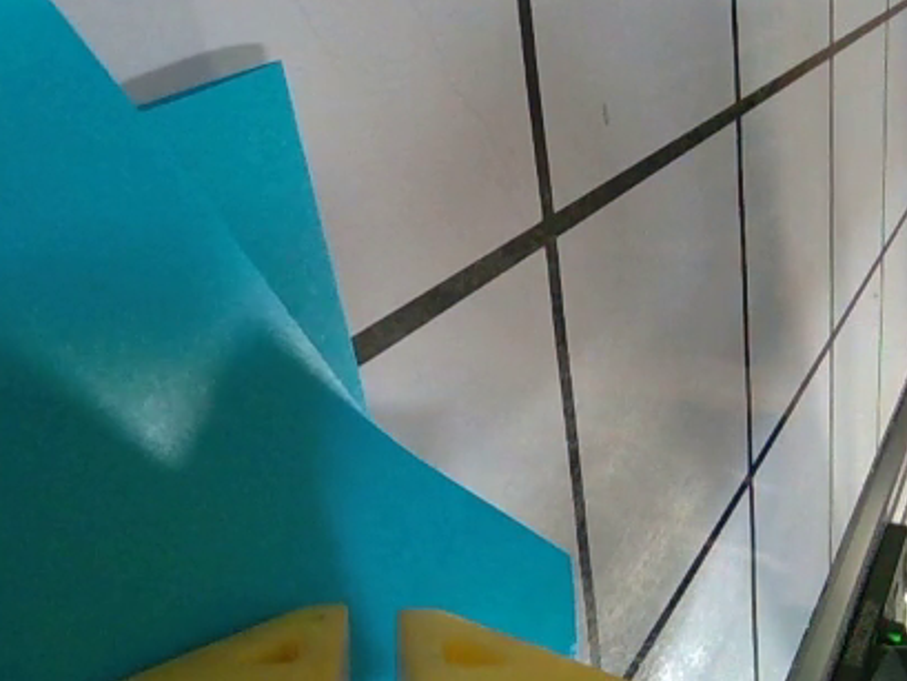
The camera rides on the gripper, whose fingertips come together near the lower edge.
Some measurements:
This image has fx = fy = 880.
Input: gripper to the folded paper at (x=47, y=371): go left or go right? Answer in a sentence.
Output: From the hand's current position, the folded paper at (x=47, y=371) is to the left.
